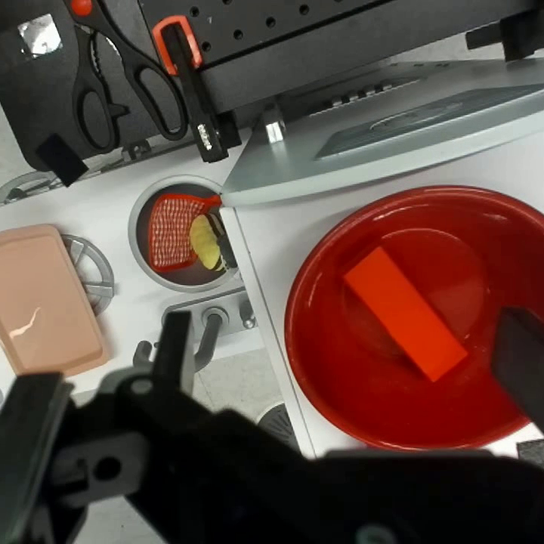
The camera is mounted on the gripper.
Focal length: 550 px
(1) From this photo, how wide is the flat orange block at (406, 313) in centimeters?
Solution: 2.9 cm.
(2) Estimate the physical length of the flat orange block at (406, 313) from the picture. Answer in centimeters.
Solution: 8.9 cm.
(3) Is the sink at (139, 227) nearer the camera than the flat orange block at (406, 313), or is it the reverse?
Solution: The flat orange block.
(4) Quick one: depth of the red bowl at (489, 408) in centimeters?
Solution: 32.7 cm.
